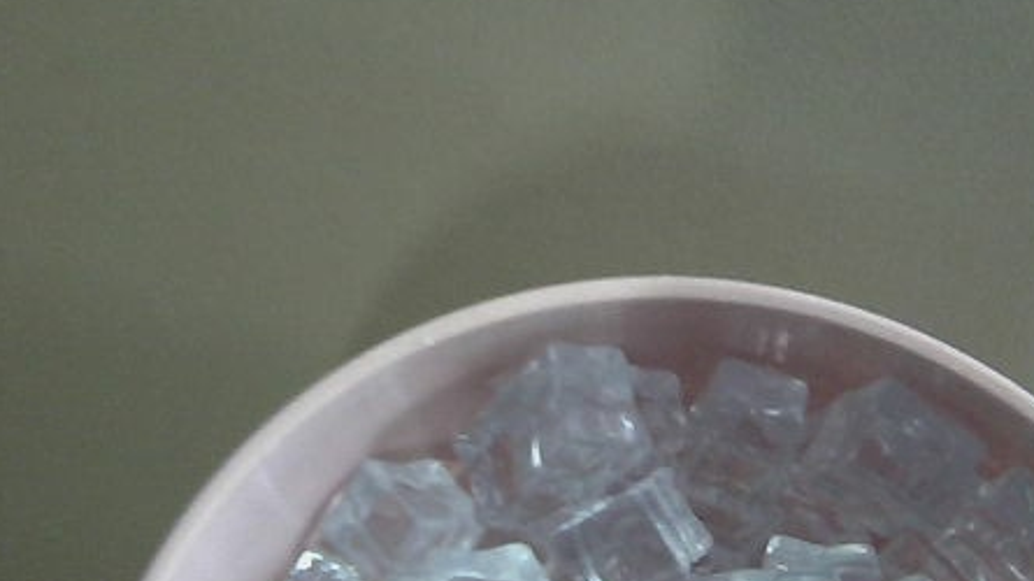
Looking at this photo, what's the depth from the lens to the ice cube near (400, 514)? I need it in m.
Roughly 0.221 meters.
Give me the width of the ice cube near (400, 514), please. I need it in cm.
Roughly 2.9 centimeters.
